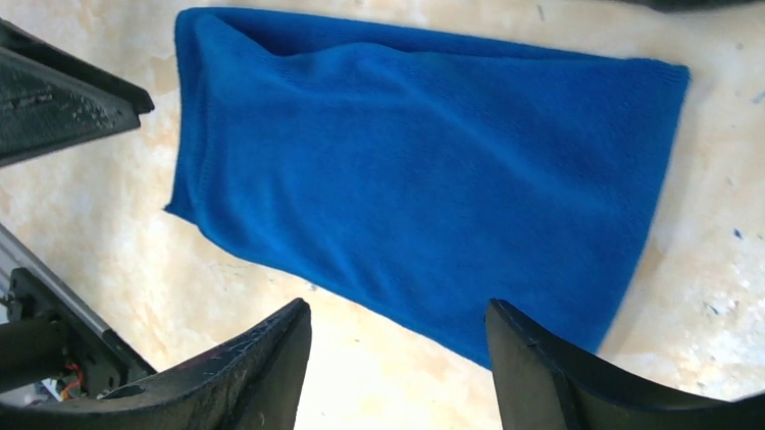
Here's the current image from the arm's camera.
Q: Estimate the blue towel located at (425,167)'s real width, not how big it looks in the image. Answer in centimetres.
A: ~15.8 centimetres
